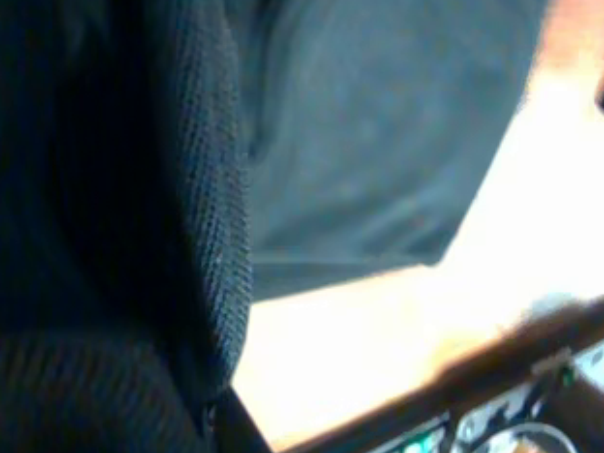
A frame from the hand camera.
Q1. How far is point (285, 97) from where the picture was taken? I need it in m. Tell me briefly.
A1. Roughly 0.234 meters.

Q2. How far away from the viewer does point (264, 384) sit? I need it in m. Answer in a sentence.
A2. I'd estimate 0.347 meters.

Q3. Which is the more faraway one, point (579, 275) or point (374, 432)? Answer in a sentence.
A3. Point (579, 275) is the farther one.

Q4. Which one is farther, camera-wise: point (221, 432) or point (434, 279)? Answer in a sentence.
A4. Point (434, 279) is the more distant one.

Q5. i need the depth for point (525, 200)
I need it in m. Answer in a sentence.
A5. It's 0.432 meters away.

